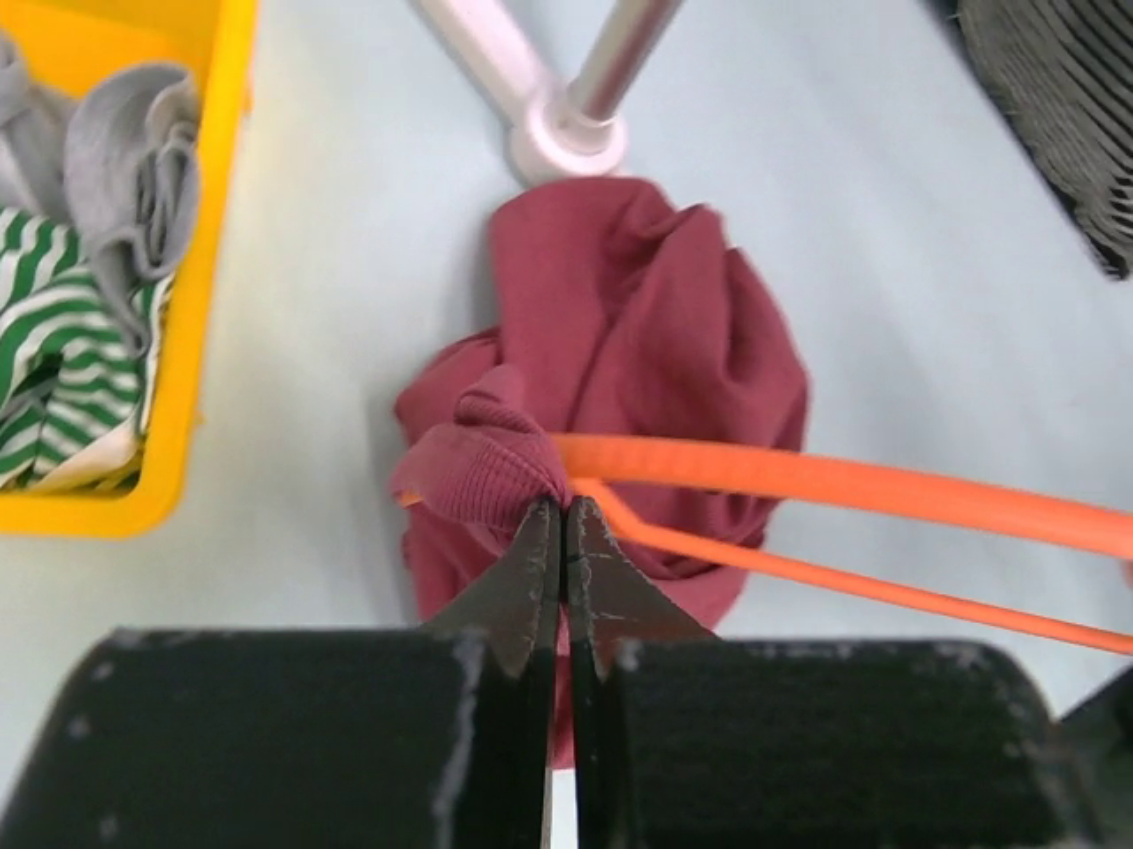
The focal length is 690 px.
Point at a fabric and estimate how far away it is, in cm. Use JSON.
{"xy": [77, 393], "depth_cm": 21.6}
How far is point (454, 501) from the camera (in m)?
0.15
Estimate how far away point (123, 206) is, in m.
0.24
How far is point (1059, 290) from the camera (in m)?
0.50
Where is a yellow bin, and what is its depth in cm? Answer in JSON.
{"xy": [77, 43], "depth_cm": 30.0}
